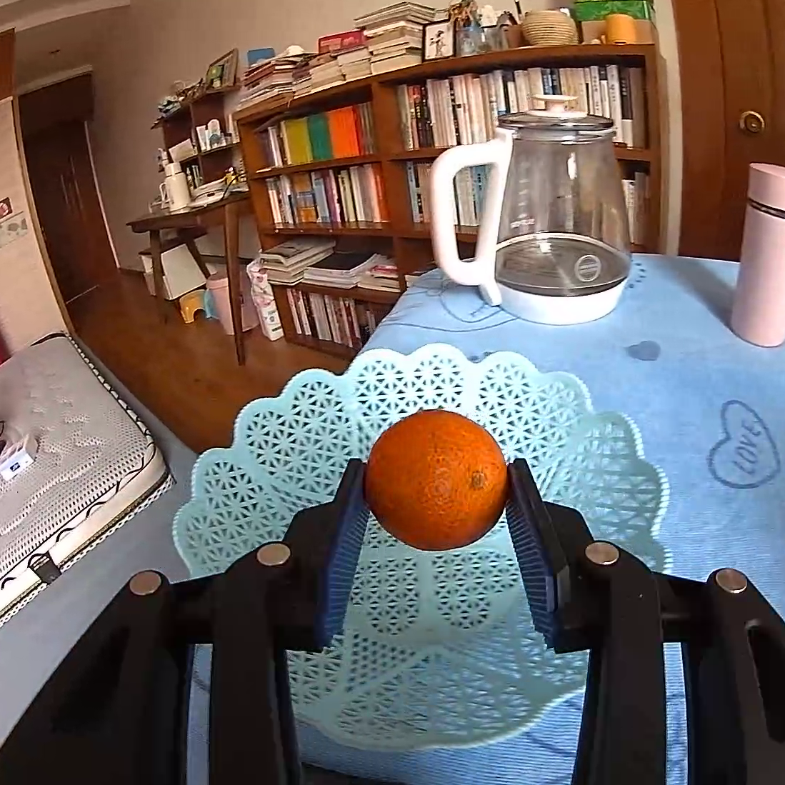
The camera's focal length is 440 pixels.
width of the orange at column 436, row 468 more than 70 mm? True or false?
Answer: false
So to get the orange at column 436, row 468 to the pink flask at column 778, row 221, are we moving it closer to the camera or farther from the camera?
Answer: farther
which way does the pink flask at column 778, row 221 need to move to get to the mint lattice basket at column 440, row 656? left or right?
Answer: left
Which direction, right or left, would a robot push the orange at column 436, row 468 to get it to the pink flask at column 778, row 221?
Answer: right
Tell me whether the orange at column 436, row 468 needs to go down or up in the image to reach the pink flask at column 778, row 221.
Answer: up
